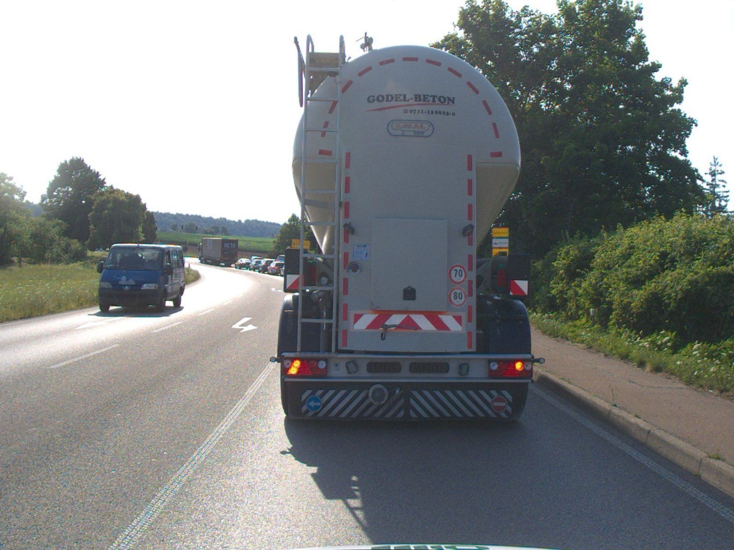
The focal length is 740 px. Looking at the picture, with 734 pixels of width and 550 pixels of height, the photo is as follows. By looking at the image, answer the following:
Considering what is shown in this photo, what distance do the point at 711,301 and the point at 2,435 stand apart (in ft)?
31.2

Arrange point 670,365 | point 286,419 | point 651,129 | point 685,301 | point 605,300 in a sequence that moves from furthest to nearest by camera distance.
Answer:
point 651,129
point 605,300
point 685,301
point 670,365
point 286,419

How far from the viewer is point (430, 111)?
7364 mm

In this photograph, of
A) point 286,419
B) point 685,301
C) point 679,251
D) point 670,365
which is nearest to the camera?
point 286,419

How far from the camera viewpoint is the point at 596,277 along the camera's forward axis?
55.2ft

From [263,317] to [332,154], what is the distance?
52.4 feet

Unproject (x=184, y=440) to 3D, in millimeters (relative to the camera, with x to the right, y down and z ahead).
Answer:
(-1615, 1401, 6633)

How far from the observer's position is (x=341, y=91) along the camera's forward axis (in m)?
7.39

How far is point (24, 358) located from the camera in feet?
40.0

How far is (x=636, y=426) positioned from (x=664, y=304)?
20.0 ft

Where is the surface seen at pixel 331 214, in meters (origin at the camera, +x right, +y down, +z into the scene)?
(-0.38, -0.63, 8.10)

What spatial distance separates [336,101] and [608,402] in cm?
425

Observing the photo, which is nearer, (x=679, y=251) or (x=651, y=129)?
(x=679, y=251)

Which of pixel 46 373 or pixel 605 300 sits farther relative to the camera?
pixel 605 300

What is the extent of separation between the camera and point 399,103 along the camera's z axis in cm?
736

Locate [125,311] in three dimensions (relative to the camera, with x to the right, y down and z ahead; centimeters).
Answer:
(-769, 111, 2385)

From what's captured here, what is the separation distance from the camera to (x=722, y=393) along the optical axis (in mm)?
8788

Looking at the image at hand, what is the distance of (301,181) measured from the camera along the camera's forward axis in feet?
25.6

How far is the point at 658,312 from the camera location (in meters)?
12.9

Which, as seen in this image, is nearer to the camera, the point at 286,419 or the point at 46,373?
the point at 286,419

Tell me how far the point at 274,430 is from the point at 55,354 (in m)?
7.09

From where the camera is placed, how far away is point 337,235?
27.1ft

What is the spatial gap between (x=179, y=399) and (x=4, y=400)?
190 cm
